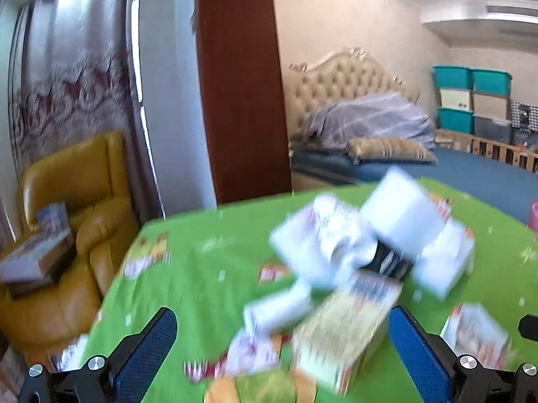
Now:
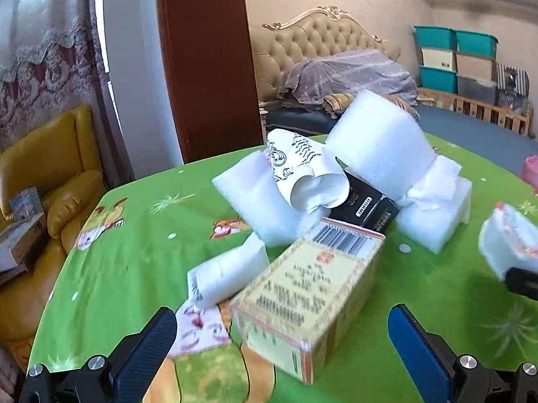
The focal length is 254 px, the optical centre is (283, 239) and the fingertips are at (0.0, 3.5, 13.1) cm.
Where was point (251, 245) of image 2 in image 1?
[298, 292]
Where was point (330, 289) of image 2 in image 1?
[362, 328]
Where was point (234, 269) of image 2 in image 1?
[286, 310]
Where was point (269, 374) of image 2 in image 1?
[312, 388]
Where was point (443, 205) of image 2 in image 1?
[448, 261]
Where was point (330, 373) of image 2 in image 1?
[358, 388]
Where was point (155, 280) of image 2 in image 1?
[211, 314]
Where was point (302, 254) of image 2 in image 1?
[343, 302]
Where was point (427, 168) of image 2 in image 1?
[437, 234]
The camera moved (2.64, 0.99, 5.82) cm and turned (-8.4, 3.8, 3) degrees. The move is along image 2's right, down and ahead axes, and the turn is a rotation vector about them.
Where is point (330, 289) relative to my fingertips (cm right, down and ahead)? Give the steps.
In image 1: (362, 328)
Lens distortion: too large to triangulate
Depth ≈ 13.2 cm
Right of the camera = (x - centre x) * depth / focal length = (330 - 283) * 13.2 / 254 = 2.4 cm
Down from the camera = (y - centre y) * depth / focal length = (289 - 239) * 13.2 / 254 = 2.6 cm
Offset = (right, down, depth) - fingertips = (2.4, 2.6, 13.2) - (0.0, 3.5, 13.1) = (2.4, -0.9, 0.1) cm
If I closed now, would that point be between the fingertips? maybe
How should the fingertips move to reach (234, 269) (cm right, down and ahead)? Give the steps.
In image 1: (286, 310)
Lens distortion: small
With the camera's turn undone = (286, 310) rotated by (8.4, -3.8, -3) degrees = (272, 271)
Disparity in x = 272 - 234 = 38 px
Pixels from centre = 272 - 283 = -11 px
Depth = (focal length * move right - pixels from centre * move ahead) / disparity = (254 * 2.64 - (-11) * 5.82) / 38 = (670.56 - (-64.02)) / 38 = 734.58 / 38 = 19.3 cm
Right of the camera = (x - centre x) * depth / focal length = (234 - 283) * 19.3 / 254 = -3.7 cm
Down from the camera = (y - centre y) * depth / focal length = (269 - 239) * 19.3 / 254 = 2.3 cm
Offset = (right, down, depth) - fingertips = (-3.7, 2.3, 19.3) - (0.0, 3.5, 13.1) = (-3.7, -1.2, 6.2) cm
If I closed now, would that point be between the fingertips? no
